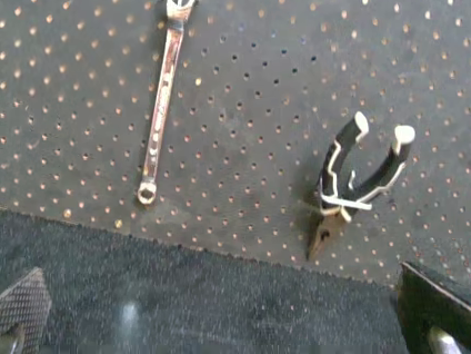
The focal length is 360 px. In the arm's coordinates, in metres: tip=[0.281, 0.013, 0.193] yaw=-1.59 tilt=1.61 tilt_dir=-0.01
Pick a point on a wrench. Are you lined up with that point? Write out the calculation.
Wrench: at (162, 92)
Going straight down, the gripper lands: below the image
Error right in the image ≈ -0.054 m
Error up in the image ≈ 0.229 m
Image right, in the arm's axes = (cos(yaw), sin(yaw)) = (cos(-1.59), sin(-1.59)) = (-0.019, -1.000)
Image up, in the arm's axes = (-sin(yaw), cos(yaw)) = (1.000, -0.019)
Move = error right · image right + error up · image up = -0.054 · (-0.019, -1.000) + 0.229 · (1.000, -0.019) = (0.230, 0.050) m
Goal = tip + move = (0.281, 0.013) + (0.230, 0.050) = (0.511, 0.063) m
Distance to move = √(0.230² + 0.050²) = 0.235 m
Lined up (within 0.02 m)? 0.235 ≥ 0.02, so no
